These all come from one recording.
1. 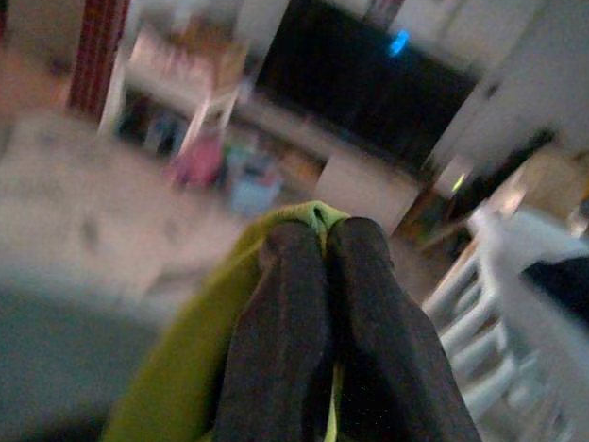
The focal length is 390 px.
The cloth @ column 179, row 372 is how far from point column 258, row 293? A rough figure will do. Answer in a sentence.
The distance is about 4 centimetres.
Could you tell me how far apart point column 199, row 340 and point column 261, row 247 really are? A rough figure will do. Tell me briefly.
About 3 centimetres, straight-line.
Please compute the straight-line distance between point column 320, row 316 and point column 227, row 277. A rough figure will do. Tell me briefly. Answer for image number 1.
Somewhere around 4 centimetres.
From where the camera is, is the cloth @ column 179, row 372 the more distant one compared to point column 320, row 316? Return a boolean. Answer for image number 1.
true
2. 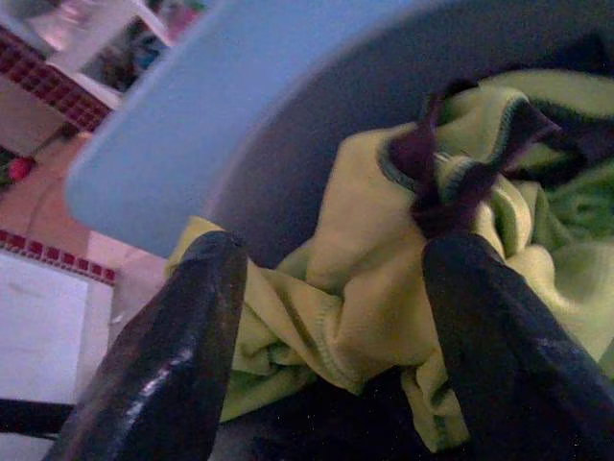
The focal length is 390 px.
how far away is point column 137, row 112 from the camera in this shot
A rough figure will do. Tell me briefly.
About 29 centimetres from the camera.
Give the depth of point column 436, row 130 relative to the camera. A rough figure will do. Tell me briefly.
Approximately 16 centimetres.
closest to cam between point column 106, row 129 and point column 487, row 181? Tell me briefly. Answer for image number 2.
Going with point column 487, row 181.
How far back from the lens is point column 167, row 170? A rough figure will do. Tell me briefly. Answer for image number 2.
About 32 centimetres.
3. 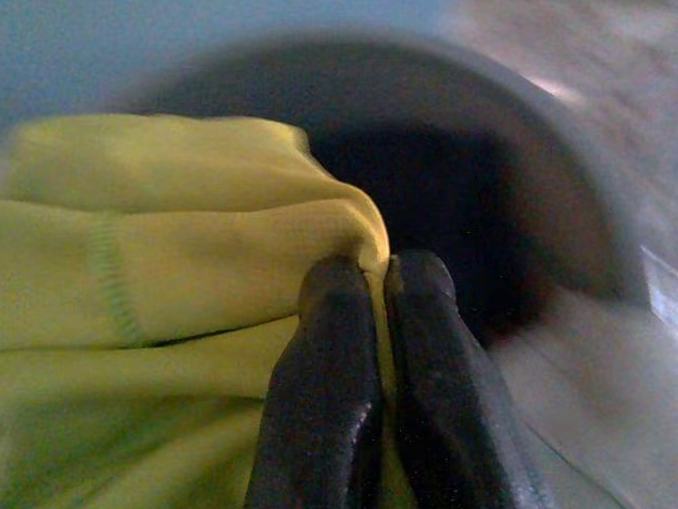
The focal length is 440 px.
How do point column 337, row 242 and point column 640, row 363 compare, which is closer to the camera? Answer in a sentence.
Point column 337, row 242 is closer to the camera.
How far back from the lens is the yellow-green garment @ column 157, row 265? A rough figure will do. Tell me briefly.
Depth: 10 centimetres.
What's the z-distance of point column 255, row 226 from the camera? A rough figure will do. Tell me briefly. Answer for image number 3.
Somewhere near 10 centimetres.
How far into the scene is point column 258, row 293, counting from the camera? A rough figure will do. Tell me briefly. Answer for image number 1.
Estimated at 7 centimetres.
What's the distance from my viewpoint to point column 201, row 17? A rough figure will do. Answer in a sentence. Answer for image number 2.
It's 27 centimetres away.
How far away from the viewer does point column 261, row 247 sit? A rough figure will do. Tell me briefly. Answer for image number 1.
Looks like 9 centimetres.
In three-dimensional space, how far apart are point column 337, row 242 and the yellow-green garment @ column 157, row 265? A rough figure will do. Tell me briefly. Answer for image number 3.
Looks like 4 centimetres.
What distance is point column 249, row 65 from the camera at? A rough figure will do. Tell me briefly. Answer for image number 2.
30 centimetres, roughly.
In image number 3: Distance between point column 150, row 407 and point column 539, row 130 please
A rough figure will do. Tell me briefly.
~22 centimetres
